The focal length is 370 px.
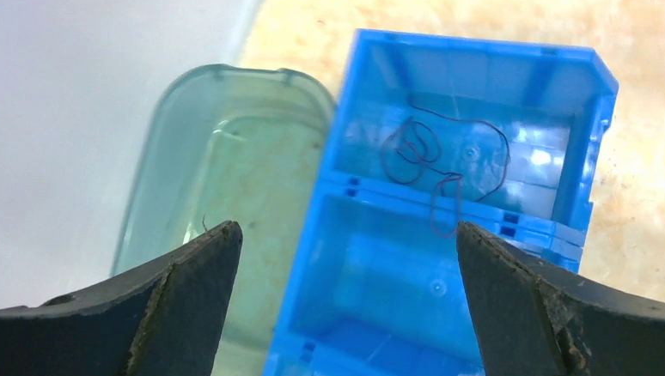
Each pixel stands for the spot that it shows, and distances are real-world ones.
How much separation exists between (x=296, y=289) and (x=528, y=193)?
0.846 ft

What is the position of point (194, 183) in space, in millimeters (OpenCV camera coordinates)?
(-193, -7, 529)

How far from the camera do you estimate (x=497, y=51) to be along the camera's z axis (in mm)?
307

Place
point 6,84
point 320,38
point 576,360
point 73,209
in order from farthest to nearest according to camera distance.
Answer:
point 320,38 > point 73,209 > point 6,84 > point 576,360

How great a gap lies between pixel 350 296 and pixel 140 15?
0.403 metres

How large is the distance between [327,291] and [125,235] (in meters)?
0.261

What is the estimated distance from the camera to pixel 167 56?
0.476 m

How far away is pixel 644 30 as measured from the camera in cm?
36.5

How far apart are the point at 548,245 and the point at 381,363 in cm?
16.8

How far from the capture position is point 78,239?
454 millimetres

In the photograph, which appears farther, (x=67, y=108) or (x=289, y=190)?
(x=289, y=190)

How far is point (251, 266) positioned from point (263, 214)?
6.9 centimetres

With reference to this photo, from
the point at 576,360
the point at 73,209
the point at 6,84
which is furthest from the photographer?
the point at 73,209

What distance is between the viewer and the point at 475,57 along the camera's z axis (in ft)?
1.070

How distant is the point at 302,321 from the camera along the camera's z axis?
35.9cm

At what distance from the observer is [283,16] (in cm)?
52.7

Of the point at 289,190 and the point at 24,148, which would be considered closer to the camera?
the point at 24,148

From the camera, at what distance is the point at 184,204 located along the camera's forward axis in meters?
0.524

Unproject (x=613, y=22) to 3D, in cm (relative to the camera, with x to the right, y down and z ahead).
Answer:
(29.9, -17.6, 37.6)

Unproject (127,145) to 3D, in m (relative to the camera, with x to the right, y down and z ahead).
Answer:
(-0.255, -0.053, 0.469)

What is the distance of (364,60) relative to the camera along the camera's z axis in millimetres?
358

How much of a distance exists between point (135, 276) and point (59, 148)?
1.302 ft
